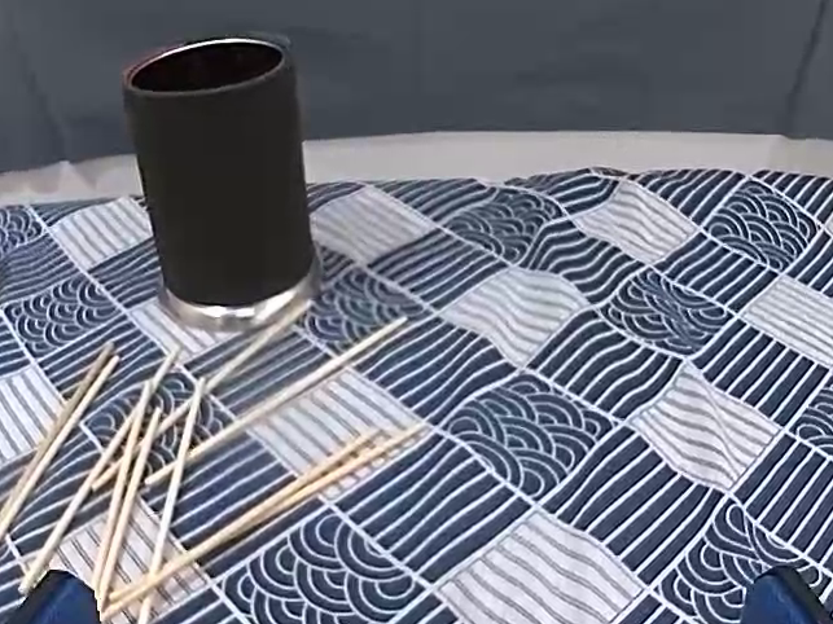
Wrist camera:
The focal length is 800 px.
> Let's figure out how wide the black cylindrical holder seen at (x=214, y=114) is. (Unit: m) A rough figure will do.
Best guess: 0.10 m.
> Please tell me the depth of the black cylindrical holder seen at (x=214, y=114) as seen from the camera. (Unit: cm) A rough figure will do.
Depth: 42 cm.
